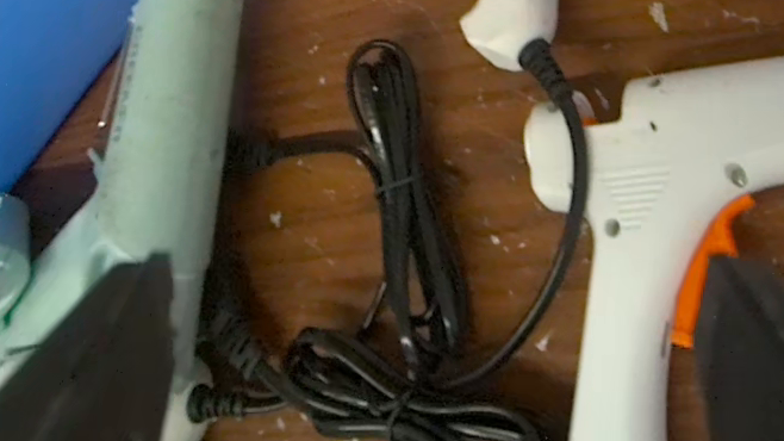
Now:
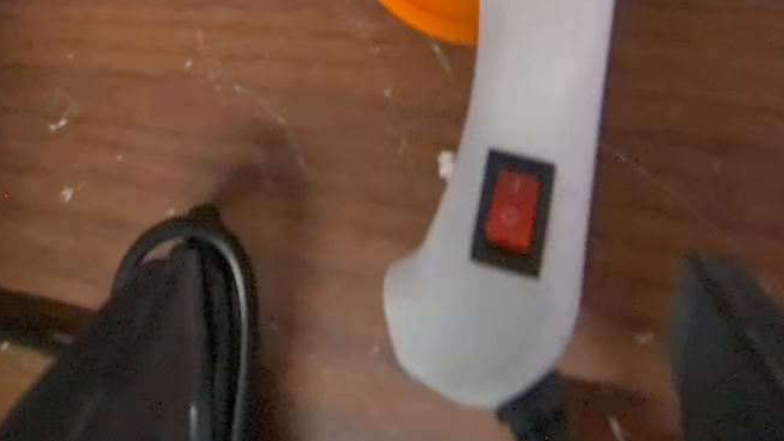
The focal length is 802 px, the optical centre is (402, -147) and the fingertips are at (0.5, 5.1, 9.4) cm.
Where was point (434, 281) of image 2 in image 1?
[482, 10]
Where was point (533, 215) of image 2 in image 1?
out of view
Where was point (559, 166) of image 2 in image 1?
out of view
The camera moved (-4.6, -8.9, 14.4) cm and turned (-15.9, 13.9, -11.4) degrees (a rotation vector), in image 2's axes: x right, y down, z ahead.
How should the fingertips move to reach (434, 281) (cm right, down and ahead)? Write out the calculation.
Match in image 1: (482, 10)
Lens distortion: small
With the camera's turn undone = (482, 10) rotated by (15.9, -13.9, 11.4) degrees = (276, -221)
Disparity in y = -221 - 281 = -502 px
Pixels from centre = -221 - (-147) = -74 px
Depth = (focal length * move down - pixels from centre * move ahead) / disparity = (802 * (-8.9) - (-74) * 14.4) / (-502) = (-7137.8 - (-1065.6)) / (-502) = -6072.2 / (-502) = 12.1 cm
Right of the camera: about 0.5 cm
Down from the camera: about 6.0 cm
Offset = (right, down, depth) - fingertips = (0.5, 6.0, 12.1) - (0.5, 5.1, 9.4) = (0.0, 0.9, 2.7) cm
Between the fingers? no
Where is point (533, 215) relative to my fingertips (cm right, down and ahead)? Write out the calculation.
Match in image 1: out of view, so can't triangulate
Depth by eye: about 11.9 cm
Right of the camera: about 1.9 cm
Down from the camera: about 5.0 cm
Offset = (right, down, depth) - fingertips = (1.9, 5.0, 11.9) - (0.5, 5.1, 9.4) = (1.4, -0.1, 2.5) cm
Between the fingers? no
